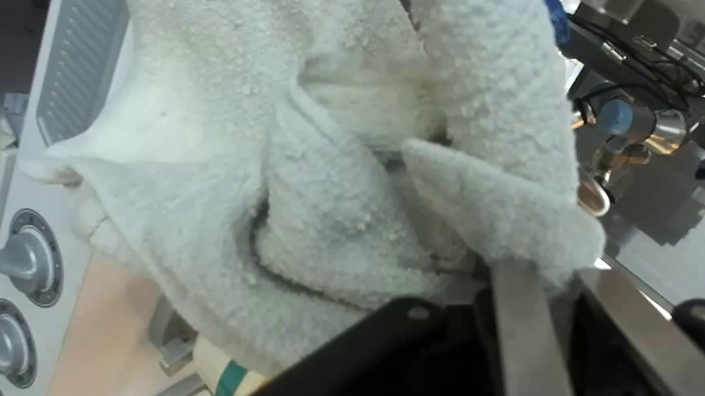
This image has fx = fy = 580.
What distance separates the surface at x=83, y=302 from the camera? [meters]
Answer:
Roughly 0.351 meters.
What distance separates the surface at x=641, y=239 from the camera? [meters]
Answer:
Roughly 3.252 meters.
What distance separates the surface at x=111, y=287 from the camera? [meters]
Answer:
Roughly 0.355 meters.
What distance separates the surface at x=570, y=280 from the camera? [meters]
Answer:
Roughly 0.130 meters.
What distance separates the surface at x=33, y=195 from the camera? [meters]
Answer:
Roughly 0.352 meters.
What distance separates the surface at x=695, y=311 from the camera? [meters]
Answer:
Roughly 0.105 meters.
